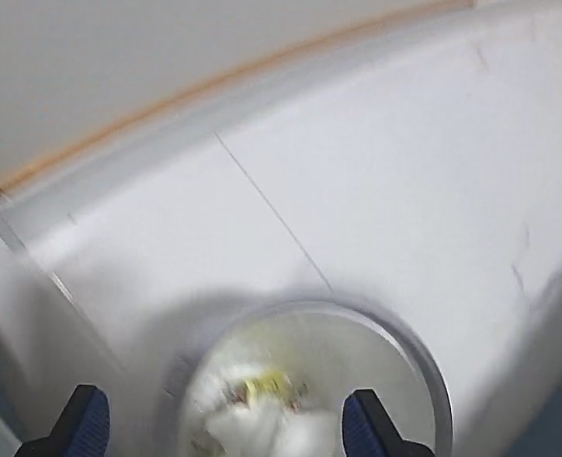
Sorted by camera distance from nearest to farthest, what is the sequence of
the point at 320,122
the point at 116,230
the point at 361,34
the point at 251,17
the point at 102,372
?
the point at 251,17 < the point at 102,372 < the point at 116,230 < the point at 361,34 < the point at 320,122

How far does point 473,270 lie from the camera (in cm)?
65.8

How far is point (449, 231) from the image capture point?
671mm

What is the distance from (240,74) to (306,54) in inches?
3.89

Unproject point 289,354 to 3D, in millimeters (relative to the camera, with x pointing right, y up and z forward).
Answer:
(10, -134, 502)

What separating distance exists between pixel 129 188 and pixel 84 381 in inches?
9.62

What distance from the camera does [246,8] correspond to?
1.406ft

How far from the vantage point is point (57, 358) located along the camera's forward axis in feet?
1.59

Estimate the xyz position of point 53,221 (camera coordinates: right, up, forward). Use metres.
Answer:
(-0.267, 0.012, 0.519)

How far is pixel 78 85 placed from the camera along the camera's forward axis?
1.215 ft

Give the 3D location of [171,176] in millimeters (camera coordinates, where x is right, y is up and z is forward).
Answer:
(-139, 68, 600)

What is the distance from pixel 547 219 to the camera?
28.97 inches

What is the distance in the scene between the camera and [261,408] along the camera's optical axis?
0.47 metres

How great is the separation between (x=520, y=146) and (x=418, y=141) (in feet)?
0.76

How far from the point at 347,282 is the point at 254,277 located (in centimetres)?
11.9

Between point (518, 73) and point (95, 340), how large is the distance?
917 mm

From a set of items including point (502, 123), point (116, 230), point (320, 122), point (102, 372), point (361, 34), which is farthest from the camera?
point (502, 123)

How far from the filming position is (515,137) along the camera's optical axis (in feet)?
2.59

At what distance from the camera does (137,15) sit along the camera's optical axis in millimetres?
347

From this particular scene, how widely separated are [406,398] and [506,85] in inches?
28.78

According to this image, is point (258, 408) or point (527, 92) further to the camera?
point (527, 92)

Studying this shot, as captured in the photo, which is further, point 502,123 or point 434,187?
point 502,123
